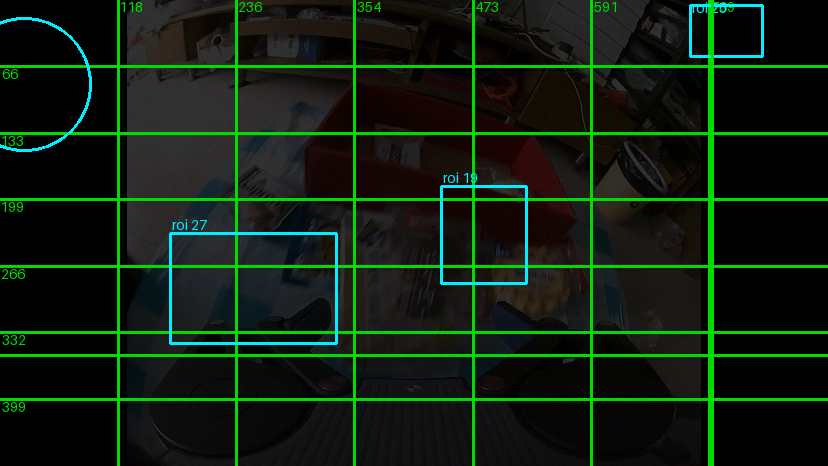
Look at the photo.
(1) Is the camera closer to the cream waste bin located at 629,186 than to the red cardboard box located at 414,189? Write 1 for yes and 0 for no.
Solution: 0
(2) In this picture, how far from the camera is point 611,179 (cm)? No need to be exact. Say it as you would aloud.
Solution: Eighty-three centimetres
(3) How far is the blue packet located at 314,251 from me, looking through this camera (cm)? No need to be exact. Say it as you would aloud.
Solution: Twenty-two centimetres
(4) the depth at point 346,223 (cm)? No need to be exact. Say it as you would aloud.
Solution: Twenty-two centimetres
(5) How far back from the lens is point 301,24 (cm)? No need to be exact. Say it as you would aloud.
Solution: Fifty-nine centimetres
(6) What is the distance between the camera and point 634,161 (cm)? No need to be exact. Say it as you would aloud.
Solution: Sixty-eight centimetres
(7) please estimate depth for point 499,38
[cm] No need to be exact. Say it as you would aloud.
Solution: Sixty-two centimetres
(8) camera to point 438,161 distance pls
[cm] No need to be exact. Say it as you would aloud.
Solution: Thirty-six centimetres
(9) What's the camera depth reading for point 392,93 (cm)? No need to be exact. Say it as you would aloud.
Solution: Thirty-four centimetres
